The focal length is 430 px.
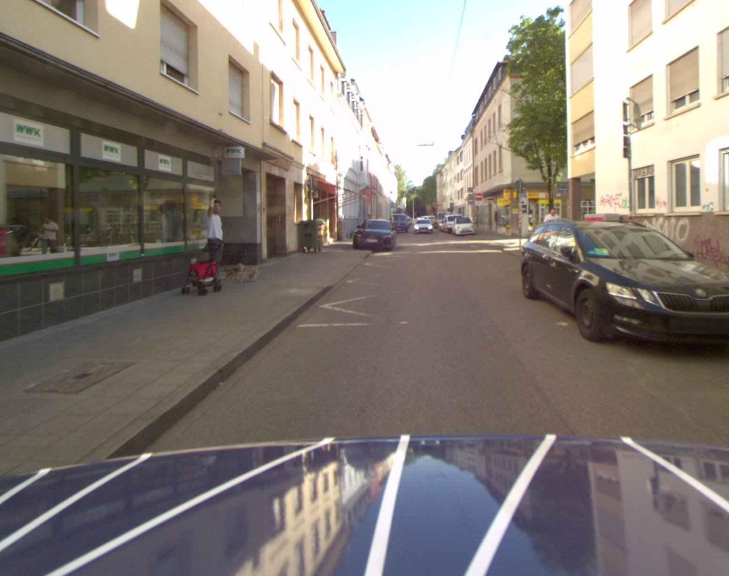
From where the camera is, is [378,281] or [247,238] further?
[247,238]

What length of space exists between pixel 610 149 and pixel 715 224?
19.5ft

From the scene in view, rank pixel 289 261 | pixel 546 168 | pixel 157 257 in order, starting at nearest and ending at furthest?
pixel 157 257 → pixel 289 261 → pixel 546 168

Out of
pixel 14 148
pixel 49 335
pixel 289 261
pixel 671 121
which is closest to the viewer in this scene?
pixel 14 148

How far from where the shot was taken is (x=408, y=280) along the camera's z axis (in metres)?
11.1

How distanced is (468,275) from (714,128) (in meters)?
6.69

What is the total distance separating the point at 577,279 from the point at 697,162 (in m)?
7.52

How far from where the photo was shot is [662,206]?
11027 mm

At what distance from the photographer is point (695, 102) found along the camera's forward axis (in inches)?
374

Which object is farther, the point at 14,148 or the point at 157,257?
the point at 157,257

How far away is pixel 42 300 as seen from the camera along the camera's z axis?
19.8ft

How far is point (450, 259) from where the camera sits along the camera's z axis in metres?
15.5

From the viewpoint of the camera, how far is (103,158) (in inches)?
270

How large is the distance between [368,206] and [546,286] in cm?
3628

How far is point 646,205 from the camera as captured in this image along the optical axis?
12.0 m

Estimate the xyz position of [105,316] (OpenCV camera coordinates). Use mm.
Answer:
(-3937, 368, 7221)

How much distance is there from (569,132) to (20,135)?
61.2 feet

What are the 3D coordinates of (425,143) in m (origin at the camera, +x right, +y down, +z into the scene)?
(4.83, -11.24, 31.87)

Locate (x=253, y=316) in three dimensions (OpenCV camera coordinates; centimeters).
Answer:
(-175, 41, 737)

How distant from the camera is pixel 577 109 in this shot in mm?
16357

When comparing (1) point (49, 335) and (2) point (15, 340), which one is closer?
(2) point (15, 340)

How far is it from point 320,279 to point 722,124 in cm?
1025

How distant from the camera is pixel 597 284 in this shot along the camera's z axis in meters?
4.90
